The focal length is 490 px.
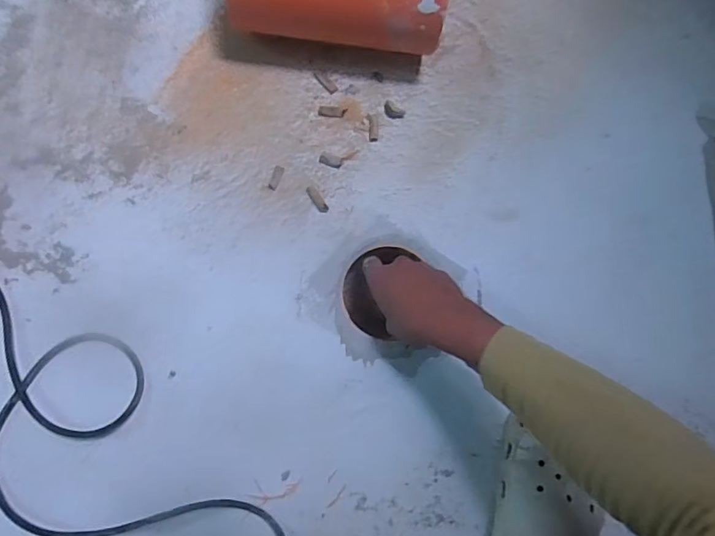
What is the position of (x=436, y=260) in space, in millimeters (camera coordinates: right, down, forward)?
(88, -8, 542)

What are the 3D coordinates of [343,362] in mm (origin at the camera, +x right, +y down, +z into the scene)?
(-15, 100, 522)

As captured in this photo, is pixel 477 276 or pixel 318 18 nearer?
pixel 318 18

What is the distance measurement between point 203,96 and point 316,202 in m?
0.169

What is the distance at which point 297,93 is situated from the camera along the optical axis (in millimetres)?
546

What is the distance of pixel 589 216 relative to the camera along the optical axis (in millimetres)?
556

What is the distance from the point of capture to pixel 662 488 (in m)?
0.302

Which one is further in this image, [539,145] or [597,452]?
[539,145]

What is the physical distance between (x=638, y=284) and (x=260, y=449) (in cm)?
45.4

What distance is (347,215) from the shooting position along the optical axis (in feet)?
1.761

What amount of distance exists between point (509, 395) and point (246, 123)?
0.384 metres

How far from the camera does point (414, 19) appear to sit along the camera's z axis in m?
0.479

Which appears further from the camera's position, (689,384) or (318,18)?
(689,384)

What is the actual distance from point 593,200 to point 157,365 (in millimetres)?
507

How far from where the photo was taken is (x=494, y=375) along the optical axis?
0.394 m

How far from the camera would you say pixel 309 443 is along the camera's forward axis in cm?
51.2

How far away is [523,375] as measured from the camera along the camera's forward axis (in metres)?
0.380

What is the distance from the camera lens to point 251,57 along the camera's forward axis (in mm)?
542

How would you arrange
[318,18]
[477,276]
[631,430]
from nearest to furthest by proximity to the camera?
[631,430]
[318,18]
[477,276]

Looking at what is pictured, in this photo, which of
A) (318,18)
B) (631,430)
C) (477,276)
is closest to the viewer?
(631,430)

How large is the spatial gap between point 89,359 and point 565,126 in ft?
1.878

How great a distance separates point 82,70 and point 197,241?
0.732 ft

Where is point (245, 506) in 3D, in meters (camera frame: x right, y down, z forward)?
(-0.112, 0.239, 0.492)
